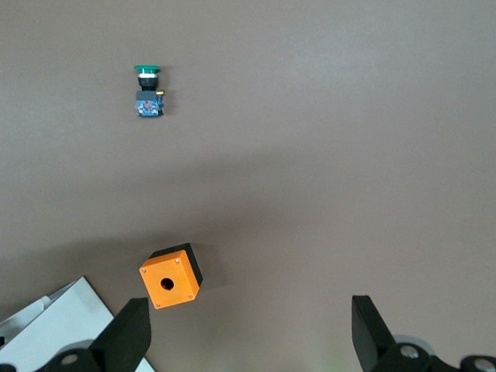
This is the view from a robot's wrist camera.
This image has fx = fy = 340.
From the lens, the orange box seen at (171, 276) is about 56 cm away.
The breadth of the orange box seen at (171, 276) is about 9 cm.
